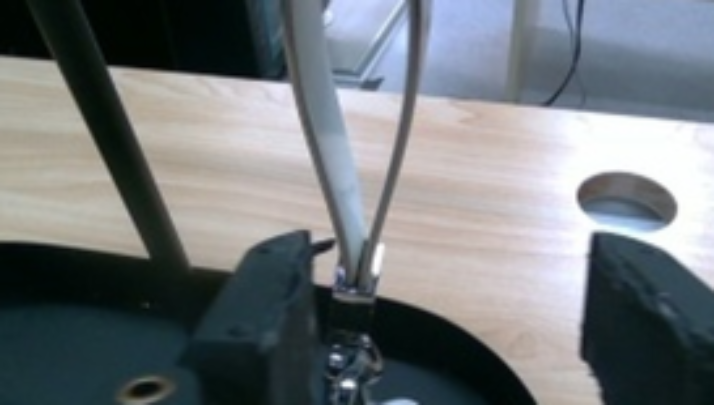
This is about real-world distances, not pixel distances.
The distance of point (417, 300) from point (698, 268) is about 13 cm.
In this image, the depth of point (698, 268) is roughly 27 cm.
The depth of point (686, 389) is 7 cm.
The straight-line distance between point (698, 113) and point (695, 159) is 144 cm.
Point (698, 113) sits 157 cm from the camera.
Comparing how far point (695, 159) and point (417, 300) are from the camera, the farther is point (695, 159).
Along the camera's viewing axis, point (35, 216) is 35 cm out.
